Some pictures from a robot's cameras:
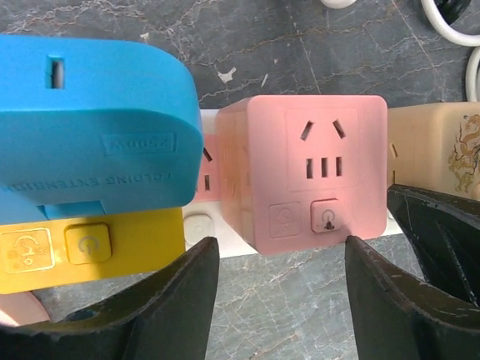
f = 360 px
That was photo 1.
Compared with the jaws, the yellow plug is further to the left in the image.
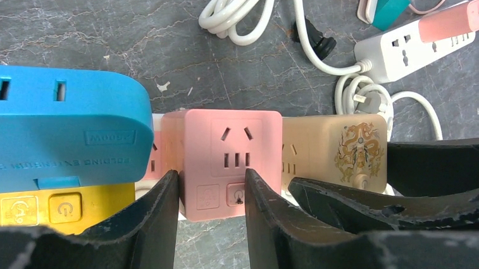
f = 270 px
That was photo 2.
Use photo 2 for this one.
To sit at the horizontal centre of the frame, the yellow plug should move right.
